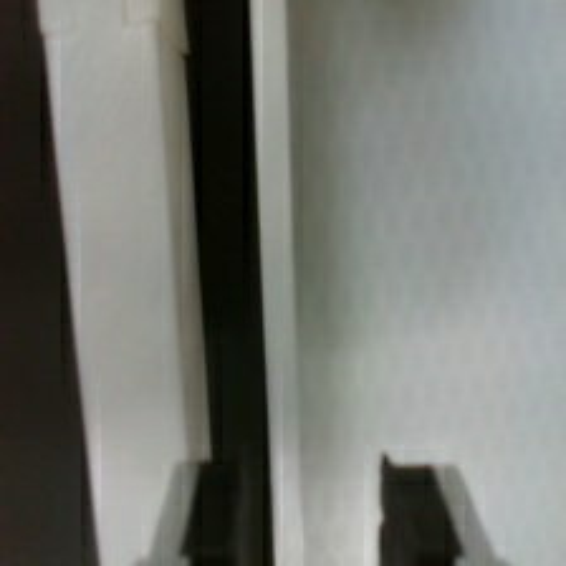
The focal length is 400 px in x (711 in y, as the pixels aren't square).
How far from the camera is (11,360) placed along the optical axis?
0.105 metres

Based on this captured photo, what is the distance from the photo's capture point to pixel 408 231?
0.353ft

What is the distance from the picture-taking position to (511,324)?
0.369 ft

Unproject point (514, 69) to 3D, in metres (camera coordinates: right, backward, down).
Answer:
(0.059, -0.104, -0.031)

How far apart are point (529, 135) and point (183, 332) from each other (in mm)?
93

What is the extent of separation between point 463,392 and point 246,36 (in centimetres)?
8.1

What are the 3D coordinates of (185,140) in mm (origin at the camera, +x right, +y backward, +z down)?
(-25, -98, -19)

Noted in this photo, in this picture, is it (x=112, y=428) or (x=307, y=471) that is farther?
(x=307, y=471)

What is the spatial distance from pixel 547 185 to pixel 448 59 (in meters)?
0.034

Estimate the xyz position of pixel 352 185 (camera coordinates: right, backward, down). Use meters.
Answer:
(0.017, -0.105, -0.014)

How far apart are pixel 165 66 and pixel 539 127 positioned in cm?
9.5

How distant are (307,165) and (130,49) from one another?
0.047m

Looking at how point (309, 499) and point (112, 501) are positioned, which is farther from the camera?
point (309, 499)

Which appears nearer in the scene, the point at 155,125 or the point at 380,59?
the point at 155,125

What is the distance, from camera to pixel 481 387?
114mm

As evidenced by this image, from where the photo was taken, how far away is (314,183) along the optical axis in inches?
4.12

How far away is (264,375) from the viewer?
107 mm

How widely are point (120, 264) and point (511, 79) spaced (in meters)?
0.099

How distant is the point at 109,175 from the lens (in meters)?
0.075

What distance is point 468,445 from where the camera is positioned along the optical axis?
116 mm

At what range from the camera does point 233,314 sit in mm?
108
